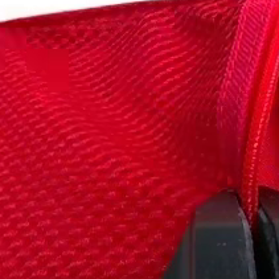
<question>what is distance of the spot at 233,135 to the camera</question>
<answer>I'd say 4.3 in.</answer>
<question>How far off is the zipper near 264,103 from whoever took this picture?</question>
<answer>The depth is 4.3 in.</answer>
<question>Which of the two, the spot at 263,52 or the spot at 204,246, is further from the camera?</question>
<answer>Probably the spot at 263,52.</answer>
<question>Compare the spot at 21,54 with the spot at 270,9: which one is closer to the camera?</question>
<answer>The spot at 270,9 is the nearer one.</answer>
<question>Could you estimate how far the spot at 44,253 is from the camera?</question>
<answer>The camera is 4.5 in from the spot at 44,253.</answer>
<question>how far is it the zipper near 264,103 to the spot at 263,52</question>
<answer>I get 0.6 in.</answer>
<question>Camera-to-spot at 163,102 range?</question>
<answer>I'd estimate 5.1 in.</answer>
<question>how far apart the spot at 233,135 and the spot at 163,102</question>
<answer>~1.1 in</answer>
